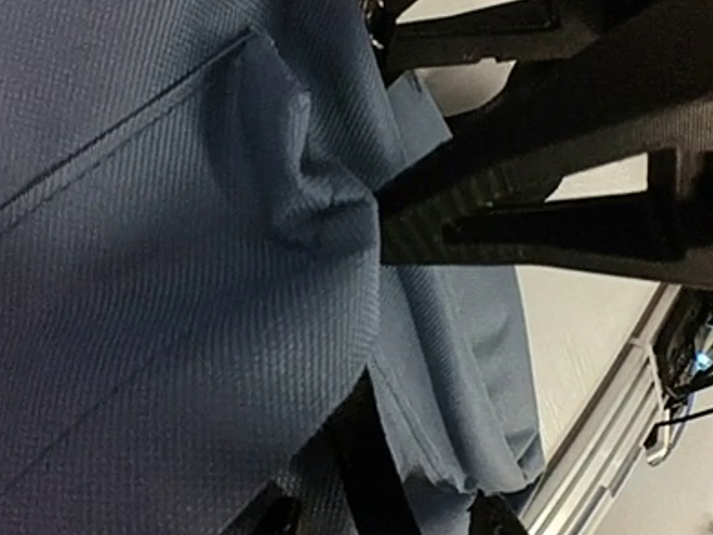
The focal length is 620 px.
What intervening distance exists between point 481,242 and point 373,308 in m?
0.03

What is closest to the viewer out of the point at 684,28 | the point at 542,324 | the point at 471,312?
the point at 684,28

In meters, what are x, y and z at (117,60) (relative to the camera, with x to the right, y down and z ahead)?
(-0.042, -0.035, 0.097)

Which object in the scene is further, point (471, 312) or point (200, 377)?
point (471, 312)

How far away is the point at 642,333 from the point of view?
416 mm

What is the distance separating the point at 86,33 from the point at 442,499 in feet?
0.59

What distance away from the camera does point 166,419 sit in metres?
0.08

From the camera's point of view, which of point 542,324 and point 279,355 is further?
point 542,324

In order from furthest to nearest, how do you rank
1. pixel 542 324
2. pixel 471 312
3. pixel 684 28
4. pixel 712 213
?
pixel 542 324
pixel 471 312
pixel 712 213
pixel 684 28

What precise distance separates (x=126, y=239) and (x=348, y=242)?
0.123 feet

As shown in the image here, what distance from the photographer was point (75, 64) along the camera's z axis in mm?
94

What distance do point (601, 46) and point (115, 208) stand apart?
0.281 feet

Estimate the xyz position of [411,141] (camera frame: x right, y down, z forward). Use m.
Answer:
(0.014, -0.033, 0.159)

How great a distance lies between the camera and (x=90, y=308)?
0.307 feet

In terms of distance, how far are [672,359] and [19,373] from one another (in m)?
0.45

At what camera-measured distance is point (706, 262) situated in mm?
113

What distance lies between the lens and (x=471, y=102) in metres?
0.22

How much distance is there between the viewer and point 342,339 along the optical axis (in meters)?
0.09

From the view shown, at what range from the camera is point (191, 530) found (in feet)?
0.25

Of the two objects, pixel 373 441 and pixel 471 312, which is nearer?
pixel 373 441

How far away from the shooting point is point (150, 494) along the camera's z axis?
0.08 metres

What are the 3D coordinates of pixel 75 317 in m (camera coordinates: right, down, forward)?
(-0.045, 0.009, 0.092)

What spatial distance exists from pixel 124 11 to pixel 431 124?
0.10 m
